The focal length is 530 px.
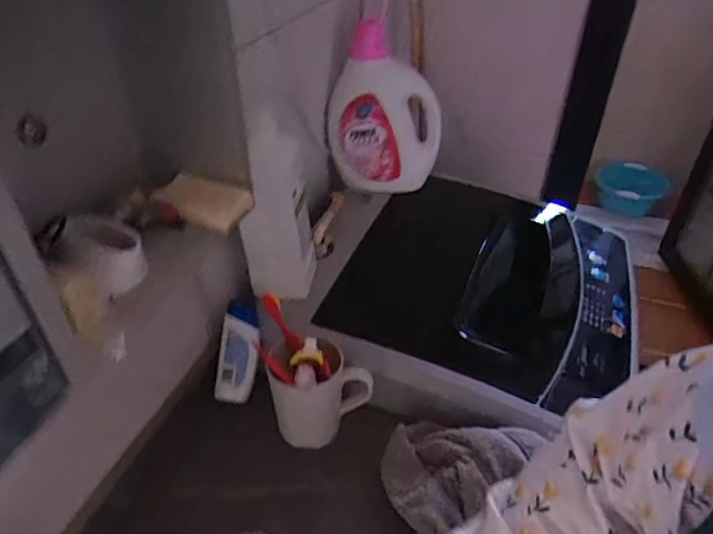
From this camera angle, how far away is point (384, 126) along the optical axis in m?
0.892

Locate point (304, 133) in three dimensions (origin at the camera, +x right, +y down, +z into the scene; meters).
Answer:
(-0.086, -0.218, 0.879)

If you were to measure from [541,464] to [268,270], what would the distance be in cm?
43.7

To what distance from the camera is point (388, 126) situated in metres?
0.890

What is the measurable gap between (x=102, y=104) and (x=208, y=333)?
290 millimetres

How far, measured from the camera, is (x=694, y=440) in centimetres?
25.6

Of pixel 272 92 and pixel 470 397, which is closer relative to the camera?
pixel 470 397

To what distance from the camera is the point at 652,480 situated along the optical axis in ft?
0.898

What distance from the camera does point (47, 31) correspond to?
0.451 meters

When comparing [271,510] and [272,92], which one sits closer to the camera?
[271,510]

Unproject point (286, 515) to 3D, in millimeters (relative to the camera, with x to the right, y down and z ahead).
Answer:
(-77, 274, 587)

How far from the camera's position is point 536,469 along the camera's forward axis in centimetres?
34.1

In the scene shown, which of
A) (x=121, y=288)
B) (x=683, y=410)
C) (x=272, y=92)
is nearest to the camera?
(x=683, y=410)

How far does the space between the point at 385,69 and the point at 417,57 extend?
1.233ft

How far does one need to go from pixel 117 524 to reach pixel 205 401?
0.506 feet

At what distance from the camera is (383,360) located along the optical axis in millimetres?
670

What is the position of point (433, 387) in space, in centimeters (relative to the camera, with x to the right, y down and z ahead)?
(9.4, 14.9, 65.6)

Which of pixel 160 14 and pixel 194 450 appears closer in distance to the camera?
pixel 160 14

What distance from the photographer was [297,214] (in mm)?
641

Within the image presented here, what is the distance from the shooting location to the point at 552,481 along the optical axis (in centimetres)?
32.0

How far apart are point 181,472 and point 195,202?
0.335 meters

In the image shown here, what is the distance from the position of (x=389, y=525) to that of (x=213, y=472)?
205 millimetres

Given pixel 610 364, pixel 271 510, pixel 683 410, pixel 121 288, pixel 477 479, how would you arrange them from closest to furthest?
1. pixel 683 410
2. pixel 121 288
3. pixel 477 479
4. pixel 271 510
5. pixel 610 364
